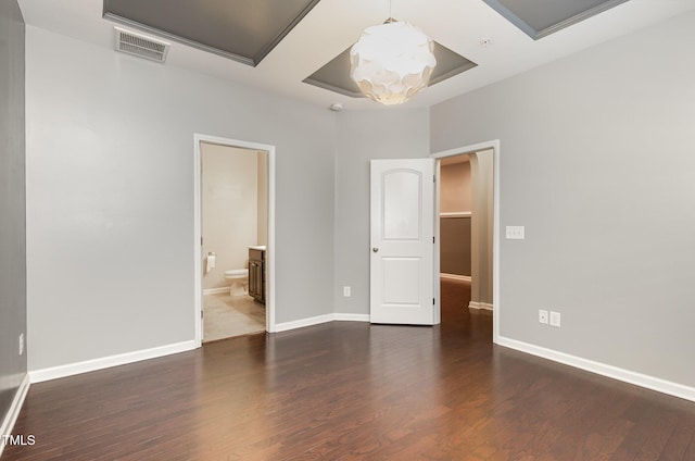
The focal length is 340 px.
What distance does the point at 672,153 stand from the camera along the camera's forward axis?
2402 millimetres

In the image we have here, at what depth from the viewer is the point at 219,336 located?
3.67 meters

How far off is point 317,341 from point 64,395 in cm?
202

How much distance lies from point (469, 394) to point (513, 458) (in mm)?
670

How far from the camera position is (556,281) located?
9.95 ft

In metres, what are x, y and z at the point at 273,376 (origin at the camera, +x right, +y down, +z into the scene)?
(-0.59, 1.15, 2.67)

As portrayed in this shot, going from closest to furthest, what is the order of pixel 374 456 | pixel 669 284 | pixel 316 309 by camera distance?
1. pixel 374 456
2. pixel 669 284
3. pixel 316 309

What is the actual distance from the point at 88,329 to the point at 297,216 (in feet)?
7.25

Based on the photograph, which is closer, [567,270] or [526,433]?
[526,433]

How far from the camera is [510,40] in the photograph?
2.69 meters

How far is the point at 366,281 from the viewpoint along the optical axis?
4285 mm

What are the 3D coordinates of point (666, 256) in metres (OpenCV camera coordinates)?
(2.30, 0.18, 2.44)

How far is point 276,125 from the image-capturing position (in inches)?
152

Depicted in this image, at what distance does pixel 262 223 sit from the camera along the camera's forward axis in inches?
251

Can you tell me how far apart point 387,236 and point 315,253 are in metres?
0.91

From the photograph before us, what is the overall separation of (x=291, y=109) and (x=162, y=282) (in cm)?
234

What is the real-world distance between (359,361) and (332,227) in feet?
6.10

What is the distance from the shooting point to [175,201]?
3174mm

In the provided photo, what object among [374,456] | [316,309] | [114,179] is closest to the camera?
[374,456]

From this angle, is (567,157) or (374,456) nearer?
(374,456)

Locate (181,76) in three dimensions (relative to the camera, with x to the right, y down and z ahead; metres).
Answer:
(-1.57, -1.46, 3.21)

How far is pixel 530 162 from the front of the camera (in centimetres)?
320
